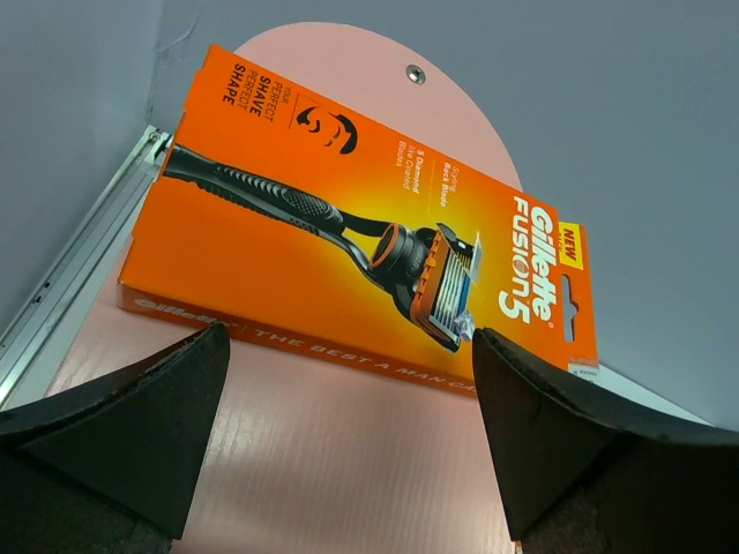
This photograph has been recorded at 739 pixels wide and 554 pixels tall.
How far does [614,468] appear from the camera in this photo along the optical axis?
0.07 meters

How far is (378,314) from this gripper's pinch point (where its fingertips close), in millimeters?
12

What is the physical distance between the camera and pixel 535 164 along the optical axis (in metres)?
0.46

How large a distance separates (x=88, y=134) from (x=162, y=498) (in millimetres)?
400

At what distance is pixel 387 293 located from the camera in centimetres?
15.9

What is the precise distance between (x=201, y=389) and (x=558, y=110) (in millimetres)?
393

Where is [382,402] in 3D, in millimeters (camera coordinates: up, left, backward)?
(-45, -6, -172)

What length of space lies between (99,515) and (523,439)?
8.5 cm

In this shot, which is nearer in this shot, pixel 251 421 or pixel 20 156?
pixel 251 421

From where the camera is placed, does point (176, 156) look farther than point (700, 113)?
No

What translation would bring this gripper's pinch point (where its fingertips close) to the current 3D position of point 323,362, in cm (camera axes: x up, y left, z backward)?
(-1.2, 1.1, -1.8)

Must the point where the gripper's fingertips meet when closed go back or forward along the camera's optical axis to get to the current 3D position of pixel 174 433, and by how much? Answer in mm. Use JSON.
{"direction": "back", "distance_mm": 43}

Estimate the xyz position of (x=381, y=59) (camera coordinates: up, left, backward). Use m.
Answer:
(0.121, -0.008, -0.244)

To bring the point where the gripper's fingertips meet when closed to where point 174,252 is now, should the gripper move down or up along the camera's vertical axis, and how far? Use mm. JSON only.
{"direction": "up", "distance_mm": 26}

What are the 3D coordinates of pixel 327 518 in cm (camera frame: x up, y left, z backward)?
(-7.8, 1.3, -14.9)

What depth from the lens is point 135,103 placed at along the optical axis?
1.551 ft

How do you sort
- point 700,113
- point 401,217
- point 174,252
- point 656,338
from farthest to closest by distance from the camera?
point 656,338 > point 700,113 > point 401,217 > point 174,252

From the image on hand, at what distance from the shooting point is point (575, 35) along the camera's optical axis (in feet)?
1.11

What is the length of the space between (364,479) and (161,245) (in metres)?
0.10

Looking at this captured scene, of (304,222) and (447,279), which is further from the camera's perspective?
(447,279)

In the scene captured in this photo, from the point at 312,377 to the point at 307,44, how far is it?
165mm

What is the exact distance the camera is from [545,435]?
0.294 ft

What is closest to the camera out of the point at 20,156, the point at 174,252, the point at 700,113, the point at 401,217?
the point at 174,252

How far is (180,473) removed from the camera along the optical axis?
0.11 m

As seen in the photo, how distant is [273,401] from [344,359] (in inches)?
1.11

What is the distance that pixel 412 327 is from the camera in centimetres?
16.0

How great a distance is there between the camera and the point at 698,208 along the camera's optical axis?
1.471ft
